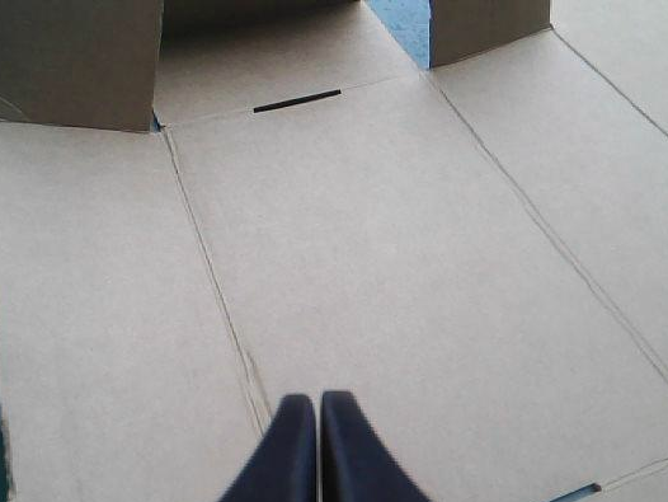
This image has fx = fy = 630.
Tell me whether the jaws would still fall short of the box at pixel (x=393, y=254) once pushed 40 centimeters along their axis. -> no
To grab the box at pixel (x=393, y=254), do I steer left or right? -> right
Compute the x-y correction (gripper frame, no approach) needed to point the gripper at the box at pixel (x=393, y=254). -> right: 4.4 centimeters, down: 3.6 centimeters
